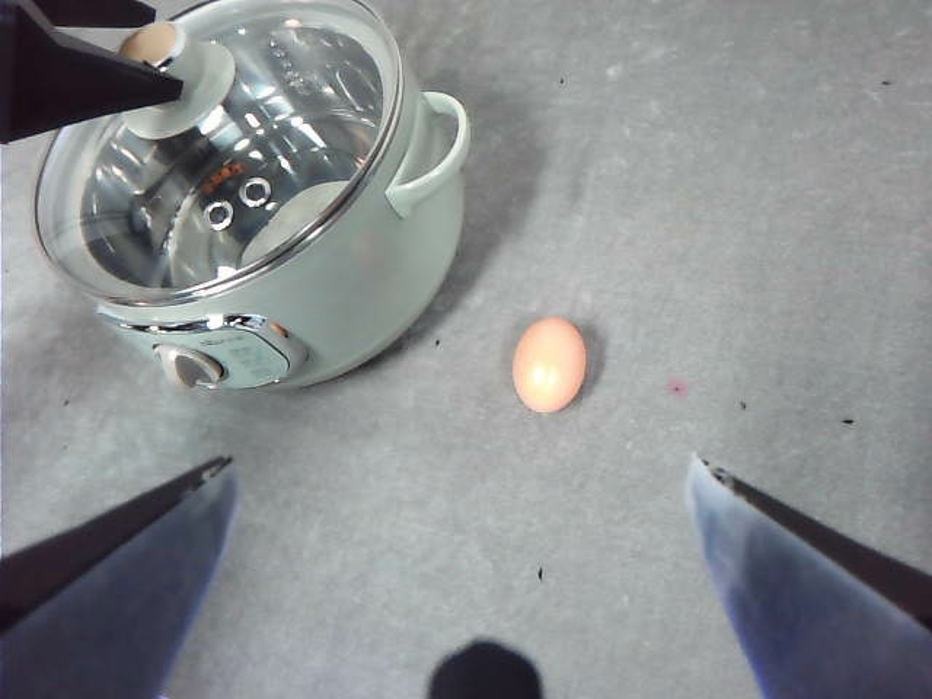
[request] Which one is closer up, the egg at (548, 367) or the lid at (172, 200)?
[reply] That's the egg.
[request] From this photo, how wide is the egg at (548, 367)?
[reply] The egg at (548, 367): about 4.2 cm.
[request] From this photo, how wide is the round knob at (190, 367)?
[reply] About 3.2 cm, judging by the image.
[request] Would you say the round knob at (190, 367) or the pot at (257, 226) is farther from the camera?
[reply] The pot is further.
